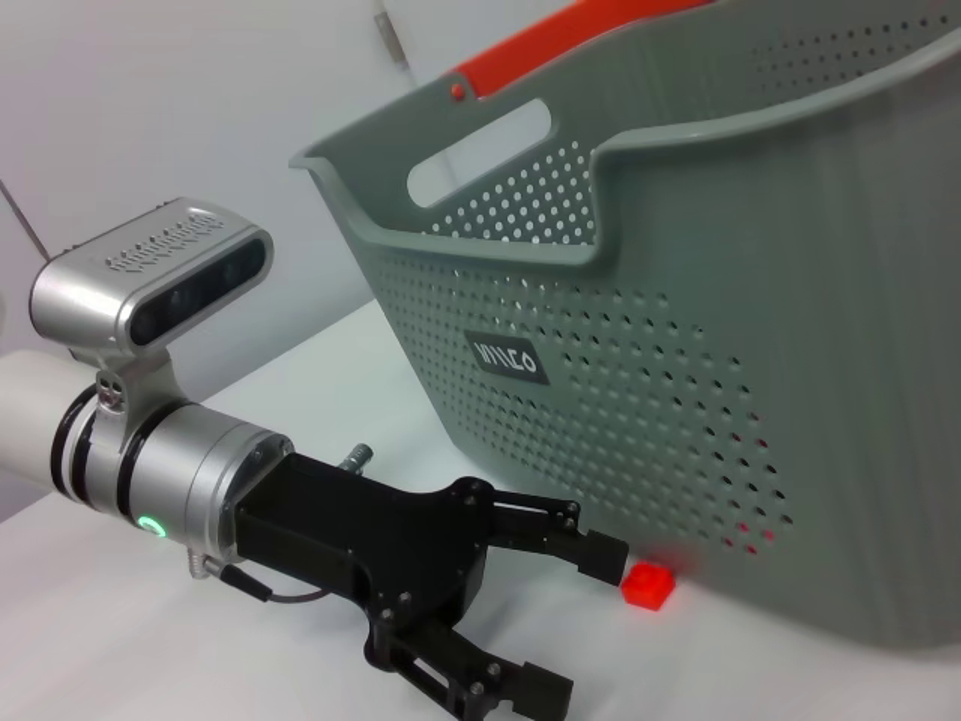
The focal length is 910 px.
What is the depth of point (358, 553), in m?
0.33
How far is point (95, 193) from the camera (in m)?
0.78
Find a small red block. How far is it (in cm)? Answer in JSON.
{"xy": [649, 585], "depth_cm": 37.7}
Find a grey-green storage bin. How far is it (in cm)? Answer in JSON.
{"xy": [736, 341], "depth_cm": 26.6}
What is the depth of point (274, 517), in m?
0.34
